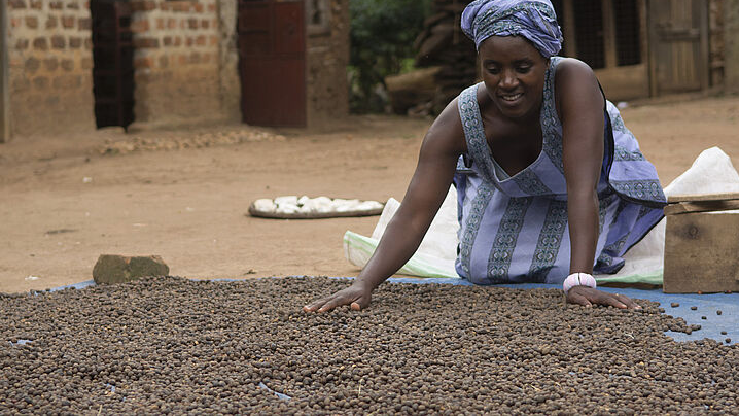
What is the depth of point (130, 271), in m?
3.92
